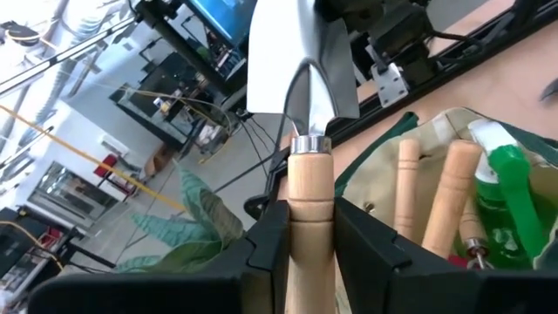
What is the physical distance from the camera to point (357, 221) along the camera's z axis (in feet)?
0.270

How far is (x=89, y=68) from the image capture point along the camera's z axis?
4.725 metres

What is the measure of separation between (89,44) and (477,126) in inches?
227.94

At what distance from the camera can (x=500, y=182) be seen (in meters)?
0.152

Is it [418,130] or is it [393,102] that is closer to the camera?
[418,130]

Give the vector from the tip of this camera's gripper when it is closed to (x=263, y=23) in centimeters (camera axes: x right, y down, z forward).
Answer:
(-1.7, -7.5, 0.6)

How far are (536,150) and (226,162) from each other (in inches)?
148.40

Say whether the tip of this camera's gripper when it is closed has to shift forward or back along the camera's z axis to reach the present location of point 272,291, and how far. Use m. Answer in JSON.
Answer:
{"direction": "back", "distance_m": 0.051}

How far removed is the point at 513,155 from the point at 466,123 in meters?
0.092

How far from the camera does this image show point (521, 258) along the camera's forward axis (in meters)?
0.203

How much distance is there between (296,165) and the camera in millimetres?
103

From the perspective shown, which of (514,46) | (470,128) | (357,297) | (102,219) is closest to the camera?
(357,297)

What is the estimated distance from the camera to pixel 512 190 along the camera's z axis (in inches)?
6.01

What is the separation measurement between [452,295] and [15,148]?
6450 mm

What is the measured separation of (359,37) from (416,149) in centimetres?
61.4

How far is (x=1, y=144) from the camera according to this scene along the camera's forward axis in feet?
14.554

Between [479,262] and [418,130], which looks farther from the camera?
[418,130]

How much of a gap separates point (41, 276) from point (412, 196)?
2.704 metres

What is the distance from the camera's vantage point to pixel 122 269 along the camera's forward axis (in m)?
0.341

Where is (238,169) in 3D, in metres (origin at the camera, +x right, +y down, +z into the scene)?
(-0.508, 0.117, 3.354)

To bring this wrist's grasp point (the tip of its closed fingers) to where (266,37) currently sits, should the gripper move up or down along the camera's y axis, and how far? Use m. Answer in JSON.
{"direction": "up", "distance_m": 0.069}

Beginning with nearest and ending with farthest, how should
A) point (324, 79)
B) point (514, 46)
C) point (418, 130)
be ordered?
point (324, 79) < point (418, 130) < point (514, 46)

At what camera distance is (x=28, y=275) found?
2069mm

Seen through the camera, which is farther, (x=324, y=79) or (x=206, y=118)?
(x=206, y=118)

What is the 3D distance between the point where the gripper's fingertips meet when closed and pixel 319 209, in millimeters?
12

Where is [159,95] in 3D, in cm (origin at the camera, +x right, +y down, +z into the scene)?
(-185.4, -97.4, 426.7)

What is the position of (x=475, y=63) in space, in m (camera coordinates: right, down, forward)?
(0.310, -0.154, 0.446)
